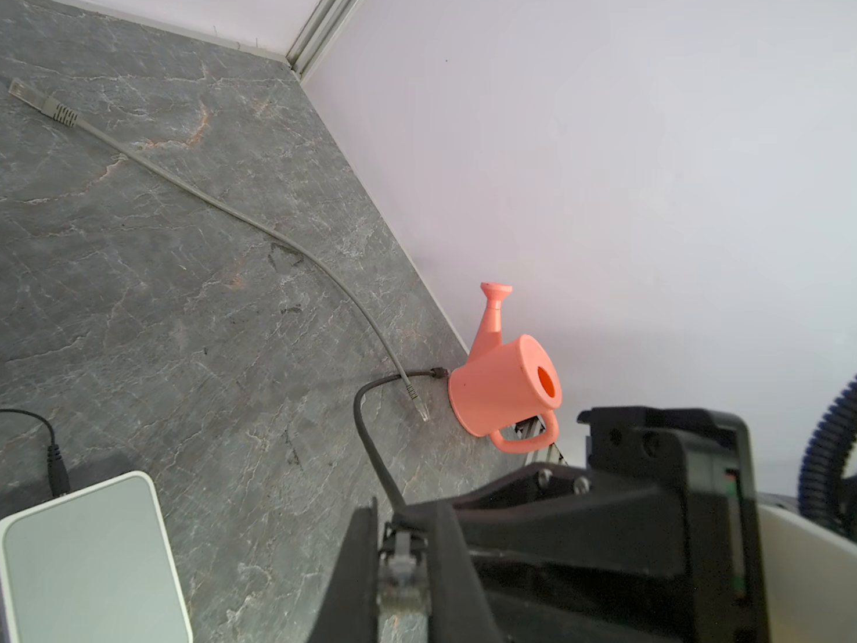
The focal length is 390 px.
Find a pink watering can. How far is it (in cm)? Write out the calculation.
Pixel: (504, 387)
Edge pixels: (449, 400), (543, 349)
Size in the image = √((543 - 449)² + (400 - 349)²) = 107 px
Actual size ≈ 13.7 cm
Depth = focal length · actual size / size in the image = 390 · 13.7 / 107 = 49.9 cm
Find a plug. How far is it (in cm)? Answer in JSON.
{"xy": [403, 573], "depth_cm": 8.2}
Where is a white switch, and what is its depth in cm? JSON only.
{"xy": [88, 567], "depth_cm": 20.9}
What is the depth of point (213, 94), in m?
0.473
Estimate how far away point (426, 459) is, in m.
0.454
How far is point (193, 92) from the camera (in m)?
0.450
